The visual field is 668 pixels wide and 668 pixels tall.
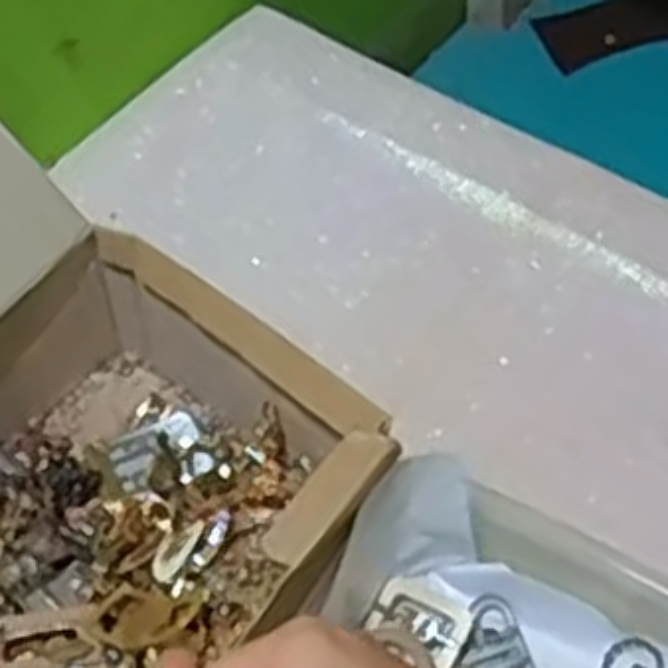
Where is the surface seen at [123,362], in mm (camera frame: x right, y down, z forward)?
(-116, 15, 727)

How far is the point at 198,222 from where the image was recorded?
31.58 inches

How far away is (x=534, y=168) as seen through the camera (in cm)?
77.1

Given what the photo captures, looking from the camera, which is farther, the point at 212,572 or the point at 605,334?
the point at 605,334

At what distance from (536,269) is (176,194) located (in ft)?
0.764

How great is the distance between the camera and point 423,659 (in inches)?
23.45

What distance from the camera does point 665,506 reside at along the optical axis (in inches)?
26.00

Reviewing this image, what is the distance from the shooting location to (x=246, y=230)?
0.796m

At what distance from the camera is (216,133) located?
84.1 cm

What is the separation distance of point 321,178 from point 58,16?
18.4cm

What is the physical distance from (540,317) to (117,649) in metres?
0.300

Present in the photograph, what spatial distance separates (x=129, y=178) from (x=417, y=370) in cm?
23.3

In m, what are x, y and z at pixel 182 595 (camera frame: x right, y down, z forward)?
(-0.068, 0.118, 0.596)

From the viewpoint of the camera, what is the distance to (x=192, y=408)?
70.4 cm

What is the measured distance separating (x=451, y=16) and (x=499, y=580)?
1.984 ft

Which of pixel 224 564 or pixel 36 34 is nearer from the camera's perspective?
pixel 224 564

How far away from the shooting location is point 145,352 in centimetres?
72.5

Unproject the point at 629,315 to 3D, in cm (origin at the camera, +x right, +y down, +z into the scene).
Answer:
(16.7, -1.1, 72.3)

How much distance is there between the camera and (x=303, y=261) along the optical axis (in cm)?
77.9

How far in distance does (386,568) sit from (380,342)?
0.155m
